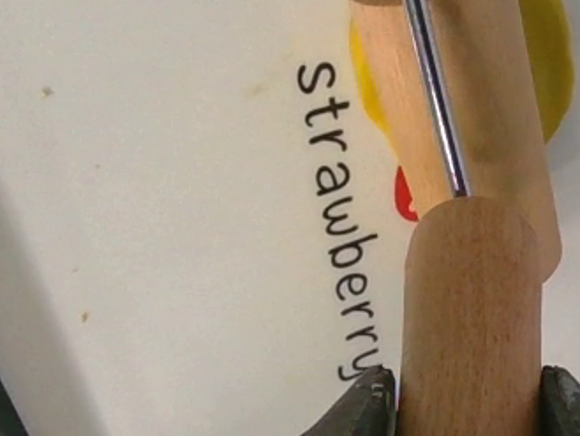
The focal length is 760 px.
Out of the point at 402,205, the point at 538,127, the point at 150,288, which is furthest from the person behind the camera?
the point at 402,205

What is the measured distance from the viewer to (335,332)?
0.248 m

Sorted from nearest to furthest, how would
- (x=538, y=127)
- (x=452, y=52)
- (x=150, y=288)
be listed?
(x=452, y=52), (x=538, y=127), (x=150, y=288)

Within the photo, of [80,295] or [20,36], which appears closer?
[20,36]

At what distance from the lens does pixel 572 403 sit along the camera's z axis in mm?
109

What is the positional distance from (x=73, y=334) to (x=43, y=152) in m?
0.050

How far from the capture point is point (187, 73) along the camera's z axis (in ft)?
0.659

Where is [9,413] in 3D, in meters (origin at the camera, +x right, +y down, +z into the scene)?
(-0.069, 0.050, 0.208)

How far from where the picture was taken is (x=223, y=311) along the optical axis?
22.9 cm

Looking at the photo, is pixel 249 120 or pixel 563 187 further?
pixel 563 187

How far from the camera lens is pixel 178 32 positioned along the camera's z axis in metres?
0.197

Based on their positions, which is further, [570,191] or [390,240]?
[570,191]

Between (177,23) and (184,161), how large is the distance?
0.112 feet

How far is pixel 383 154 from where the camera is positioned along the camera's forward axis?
230mm

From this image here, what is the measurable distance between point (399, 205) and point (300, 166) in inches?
1.45

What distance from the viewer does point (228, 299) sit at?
229 mm

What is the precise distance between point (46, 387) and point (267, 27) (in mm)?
111

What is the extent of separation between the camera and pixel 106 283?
0.701 feet

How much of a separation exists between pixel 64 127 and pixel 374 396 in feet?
0.362

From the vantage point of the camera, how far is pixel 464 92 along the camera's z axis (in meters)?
0.179

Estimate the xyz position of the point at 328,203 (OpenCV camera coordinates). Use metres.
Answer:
(0.012, -0.004, 0.229)

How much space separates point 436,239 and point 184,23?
0.089 meters

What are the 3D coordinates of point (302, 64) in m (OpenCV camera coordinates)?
(0.005, -0.040, 0.211)
